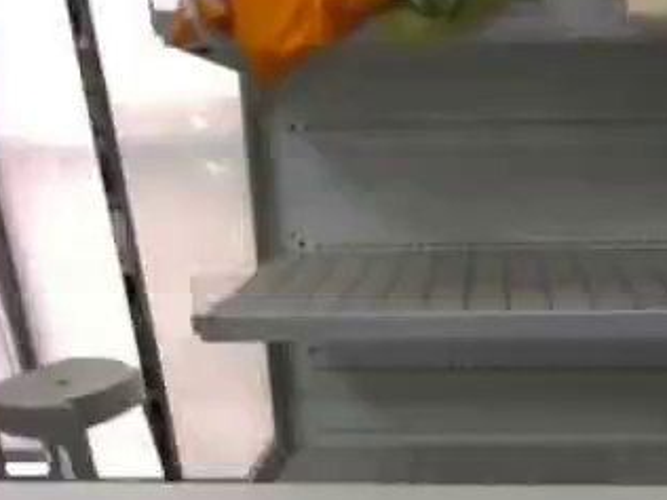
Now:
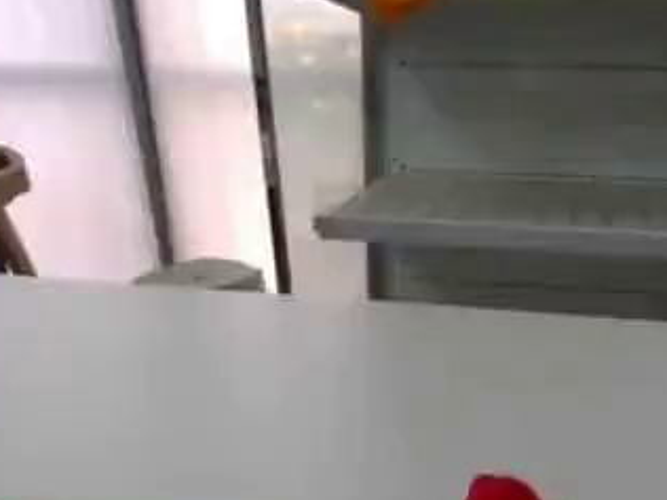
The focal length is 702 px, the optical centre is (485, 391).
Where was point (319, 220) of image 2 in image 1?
[201, 320]
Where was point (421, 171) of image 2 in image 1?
[322, 248]
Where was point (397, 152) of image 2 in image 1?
[294, 229]
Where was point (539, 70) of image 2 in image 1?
[450, 130]
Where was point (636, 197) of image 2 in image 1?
[573, 266]
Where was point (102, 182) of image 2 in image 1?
out of view
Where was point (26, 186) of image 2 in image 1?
out of view
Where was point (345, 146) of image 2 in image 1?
[232, 222]
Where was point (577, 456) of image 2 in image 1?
out of view
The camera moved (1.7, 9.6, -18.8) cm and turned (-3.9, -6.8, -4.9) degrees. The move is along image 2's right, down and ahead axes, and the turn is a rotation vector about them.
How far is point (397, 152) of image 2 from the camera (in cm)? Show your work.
In image 1: (294, 229)
Lens distortion: small
Without the rotation = (294, 229) rotated by (3.9, 6.8, 4.9) degrees = (395, 170)
Parallax in y = 170 - 152 = 18 px
Pixels from centre = 170 - 391 = -221 px
Depth = (focal length · move down - pixels from centre · move ahead) / parallax = (702 · 9.6 - (-221) · (-18.8)) / 18 = (6739.2 - 4154.8) / 18 = 2584.4 / 18 = 143.6 cm
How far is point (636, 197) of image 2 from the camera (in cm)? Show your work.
In image 1: (573, 266)
Lens distortion: small
Without the rotation = (573, 266) rotated by (3.9, 6.8, 4.9) degrees = (674, 224)
Parallax in x = 674 - 636 = 38 px
Pixels from centre = 674 - 485 = 189 px
Depth = (focal length · move right - pixels from centre · move ahead) / parallax = (702 · 1.7 - 189 · (-18.8)) / 38 = (1193.4 - (-3553.2)) / 38 = 4746.6 / 38 = 124.9 cm
